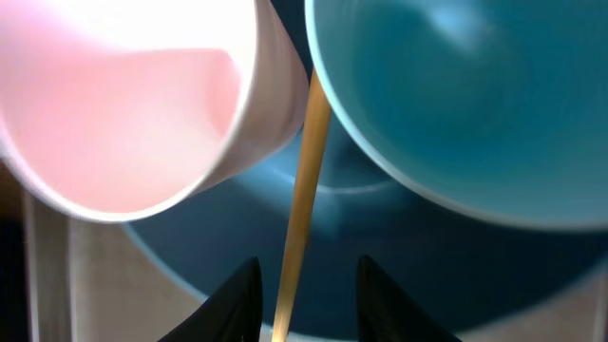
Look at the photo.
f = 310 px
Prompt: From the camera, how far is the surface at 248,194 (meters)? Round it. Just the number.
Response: 0.15

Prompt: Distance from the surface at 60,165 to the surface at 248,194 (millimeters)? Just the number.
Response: 82

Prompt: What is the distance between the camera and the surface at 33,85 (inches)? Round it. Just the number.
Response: 3

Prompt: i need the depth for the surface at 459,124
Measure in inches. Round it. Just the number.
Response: 5

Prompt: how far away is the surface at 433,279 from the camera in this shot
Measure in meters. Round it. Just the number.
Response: 0.11

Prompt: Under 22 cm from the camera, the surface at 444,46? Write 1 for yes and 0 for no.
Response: 1

